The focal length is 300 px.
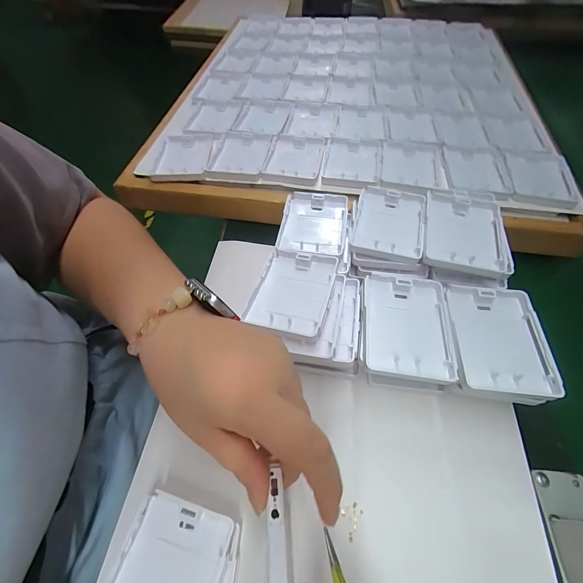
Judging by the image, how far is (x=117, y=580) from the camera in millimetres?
191

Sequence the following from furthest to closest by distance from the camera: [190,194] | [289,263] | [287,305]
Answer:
1. [190,194]
2. [289,263]
3. [287,305]

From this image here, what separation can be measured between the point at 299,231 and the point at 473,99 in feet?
1.23

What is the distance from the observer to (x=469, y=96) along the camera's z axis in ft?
1.50

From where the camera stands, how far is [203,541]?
0.20 m

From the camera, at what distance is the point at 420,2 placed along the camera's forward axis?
691mm

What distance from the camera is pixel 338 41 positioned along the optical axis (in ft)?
1.88

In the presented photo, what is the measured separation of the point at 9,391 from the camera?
0.17 m

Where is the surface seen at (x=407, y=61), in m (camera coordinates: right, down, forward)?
(0.213, -0.422, 0.552)

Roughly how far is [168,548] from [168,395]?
12.4cm

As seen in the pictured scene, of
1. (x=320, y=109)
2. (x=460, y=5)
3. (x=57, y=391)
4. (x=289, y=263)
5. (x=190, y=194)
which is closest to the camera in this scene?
(x=57, y=391)

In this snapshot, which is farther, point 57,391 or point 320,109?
point 320,109

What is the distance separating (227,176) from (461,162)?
0.29 metres

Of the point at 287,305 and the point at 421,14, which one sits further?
the point at 421,14

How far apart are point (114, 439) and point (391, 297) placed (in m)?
0.28

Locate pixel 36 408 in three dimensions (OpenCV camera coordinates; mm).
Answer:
(-152, 70, 180)

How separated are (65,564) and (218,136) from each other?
466 millimetres

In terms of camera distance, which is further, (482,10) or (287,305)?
(482,10)

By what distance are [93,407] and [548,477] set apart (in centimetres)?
37.5

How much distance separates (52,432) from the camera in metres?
0.19

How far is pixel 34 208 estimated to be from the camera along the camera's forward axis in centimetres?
21.4

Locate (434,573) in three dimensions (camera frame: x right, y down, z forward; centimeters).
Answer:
(10.2, 19.9, 21.4)

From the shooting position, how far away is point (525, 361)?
0.745 ft
